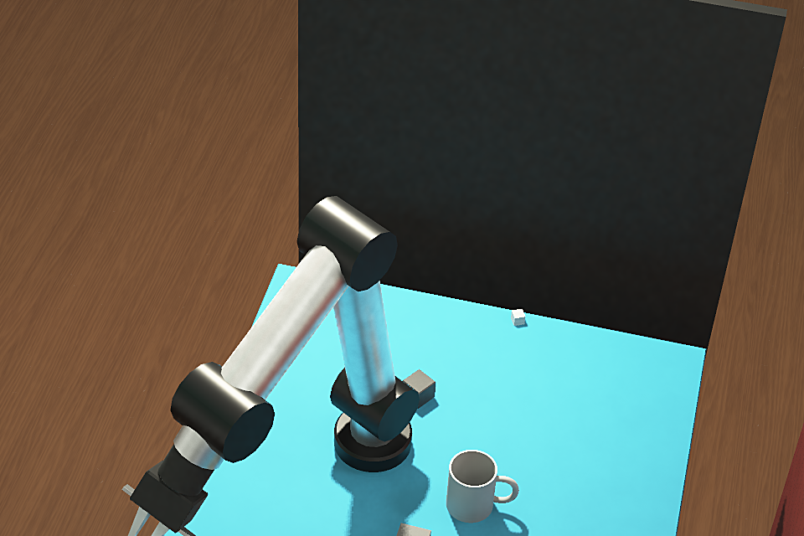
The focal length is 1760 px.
camera-to-mug at column 475, row 486 distance	2.7m
proximity winner the spot at pixel column 714, row 199 vs the spot at pixel column 324, row 257	the spot at pixel column 324, row 257
measured depth of the block at column 517, row 316	3.0m
larger camera distance the spot at pixel column 332, row 401 or the spot at pixel column 20, row 247	the spot at pixel column 20, row 247
range to the spot at pixel column 361, row 444	2.8m
estimated 3D distance, the mug at column 475, row 486 to the spot at pixel column 19, row 213	2.1m
